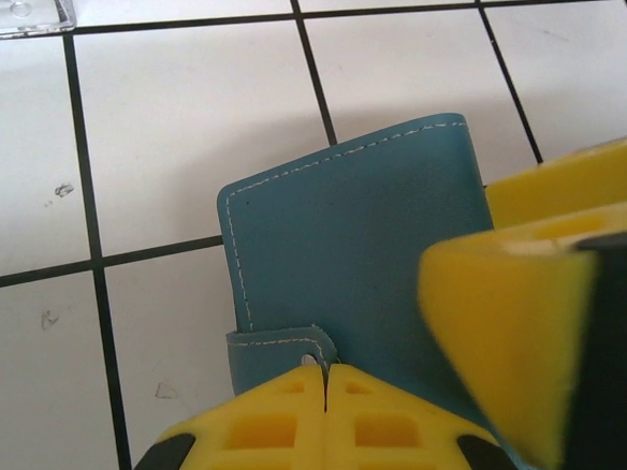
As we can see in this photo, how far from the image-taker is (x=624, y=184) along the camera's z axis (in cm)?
11.8

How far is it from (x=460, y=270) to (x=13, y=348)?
0.15m

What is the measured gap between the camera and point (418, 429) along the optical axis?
0.07 metres

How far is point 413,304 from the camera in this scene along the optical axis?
0.10 metres

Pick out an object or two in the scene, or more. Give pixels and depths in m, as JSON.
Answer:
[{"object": "slate-blue card holder", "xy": [344, 240], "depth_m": 0.107}]

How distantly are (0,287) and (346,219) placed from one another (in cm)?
12.5

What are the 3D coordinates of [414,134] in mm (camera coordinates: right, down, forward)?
(24, -24, 100)

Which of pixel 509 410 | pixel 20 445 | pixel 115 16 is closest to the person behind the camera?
pixel 509 410

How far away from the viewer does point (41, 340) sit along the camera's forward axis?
14.5cm

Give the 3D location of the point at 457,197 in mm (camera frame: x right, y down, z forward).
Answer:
(33, -8, 96)

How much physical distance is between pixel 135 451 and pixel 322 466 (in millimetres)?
111

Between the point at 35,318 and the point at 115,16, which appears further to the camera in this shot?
the point at 115,16

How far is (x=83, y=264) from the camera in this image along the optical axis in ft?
0.50

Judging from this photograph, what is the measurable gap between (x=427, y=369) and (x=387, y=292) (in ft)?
0.06

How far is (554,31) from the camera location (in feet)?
0.74

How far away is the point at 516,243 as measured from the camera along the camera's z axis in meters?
0.06

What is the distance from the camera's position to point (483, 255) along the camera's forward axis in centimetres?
6.6

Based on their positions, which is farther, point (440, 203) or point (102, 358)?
point (102, 358)
